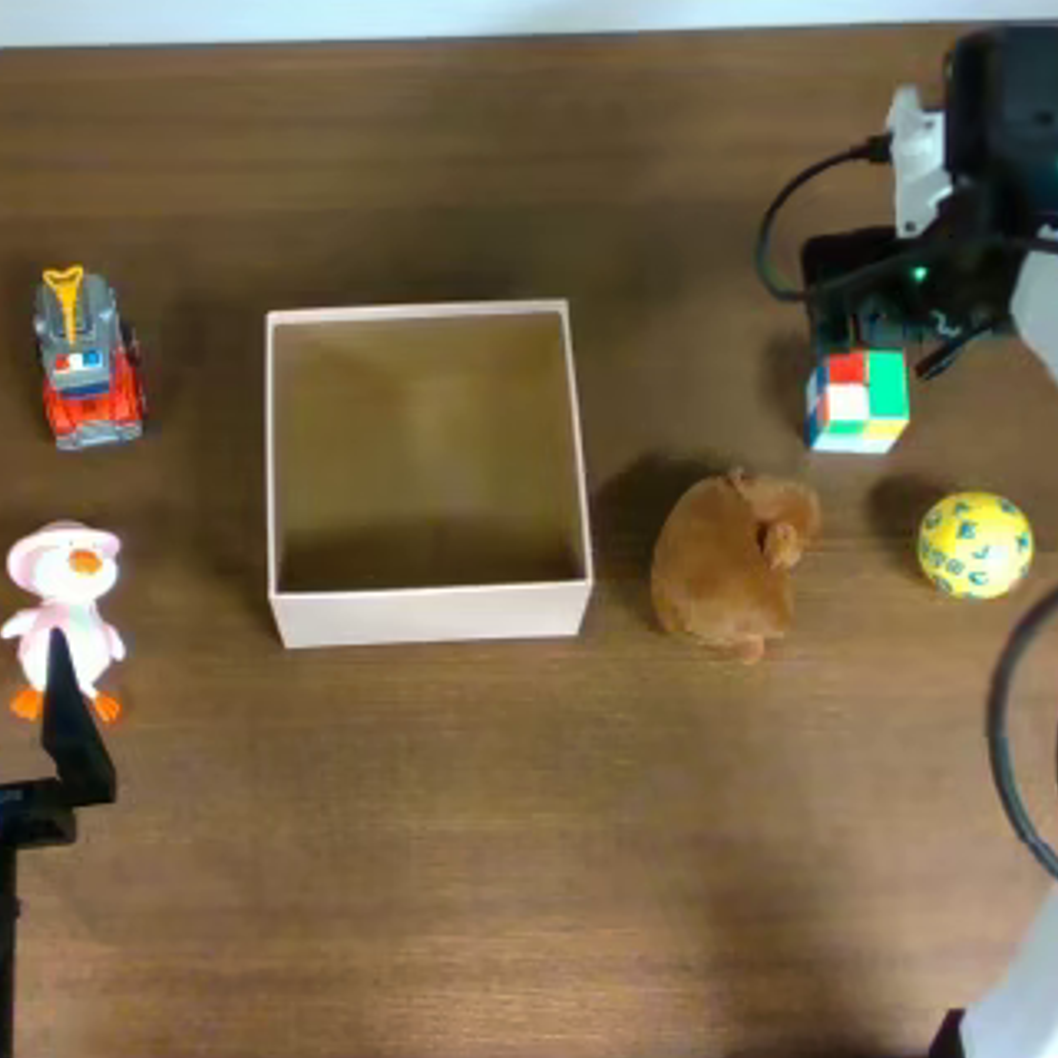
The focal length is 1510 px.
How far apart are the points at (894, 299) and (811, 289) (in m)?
0.045
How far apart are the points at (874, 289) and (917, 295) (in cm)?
2.6
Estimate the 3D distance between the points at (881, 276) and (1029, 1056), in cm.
39.6
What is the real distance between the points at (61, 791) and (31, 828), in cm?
2.6
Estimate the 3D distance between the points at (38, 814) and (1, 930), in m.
0.054
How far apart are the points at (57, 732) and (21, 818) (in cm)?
4.4
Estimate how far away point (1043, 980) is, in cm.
62.7
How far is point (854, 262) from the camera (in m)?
0.818
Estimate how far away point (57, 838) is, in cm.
74.1
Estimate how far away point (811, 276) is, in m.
0.835
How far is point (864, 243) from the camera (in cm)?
81.5
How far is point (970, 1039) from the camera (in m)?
0.690
